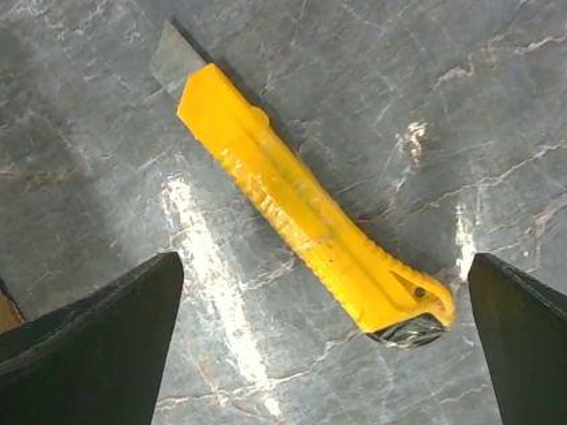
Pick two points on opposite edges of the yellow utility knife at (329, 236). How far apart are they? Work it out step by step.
True span: about 14.3 cm
Opposite edges: (151, 63), (433, 338)
Span in pixels = sqrt((433 - 151)^2 + (338 - 63)^2) = 394 px
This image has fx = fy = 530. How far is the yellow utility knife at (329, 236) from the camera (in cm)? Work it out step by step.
Distance from the camera = focal length * true span / span in pixels = 530 * 14.3 / 394 = 19.2 cm
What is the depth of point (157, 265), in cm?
13.3
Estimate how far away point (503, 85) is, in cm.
18.8
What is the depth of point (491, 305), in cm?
13.0
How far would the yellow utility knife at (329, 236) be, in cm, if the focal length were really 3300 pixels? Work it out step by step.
Distance from the camera = focal length * true span / span in pixels = 3300 * 14.3 / 394 = 119.8 cm
